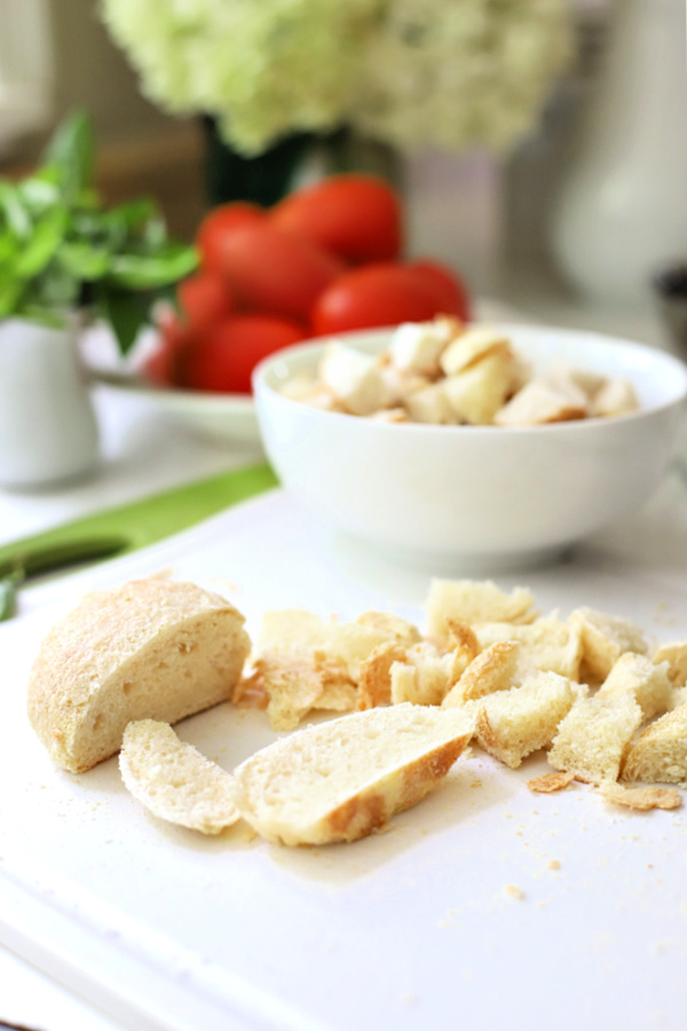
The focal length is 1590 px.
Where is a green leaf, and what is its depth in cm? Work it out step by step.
Pixel: (72, 154)
Opposite edges: (71, 199), (74, 111)
Apparent span = √((74 − 71)² + (199 − 111)²) = 88 px
Physical span ≈ 4.9 cm
Depth = focal length × physical span / apparent span = 1590 × 4.9 / 88 = 88.5 cm
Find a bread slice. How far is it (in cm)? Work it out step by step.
Pixel: (348, 773)
Opposite edges: (241, 812), (470, 728)
Apparent span = √((470 − 241)² + (812 − 728)²) = 244 px
Physical span ≈ 8.5 cm
Depth = focal length × physical span / apparent span = 1590 × 8.5 / 244 = 55.4 cm
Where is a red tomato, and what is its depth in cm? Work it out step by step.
Pixel: (373, 299)
Opposite edges: (312, 312), (433, 290)
Apparent span = √((433 − 312)² + (312 − 290)²) = 123 px
Physical span ≈ 6.9 cm
Depth = focal length × physical span / apparent span = 1590 × 6.9 / 123 = 89.2 cm
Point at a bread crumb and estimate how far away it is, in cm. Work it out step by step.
Pixel: (641, 796)
Opposite edges: (599, 792), (681, 801)
Apparent span = √((681 − 599)² + (801 − 792)²) = 82 px
Physical span ≈ 2.9 cm
Depth = focal length × physical span / apparent span = 1590 × 2.9 / 82 = 56.2 cm
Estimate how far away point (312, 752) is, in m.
0.56
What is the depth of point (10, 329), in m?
0.79
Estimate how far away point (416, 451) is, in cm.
67.2
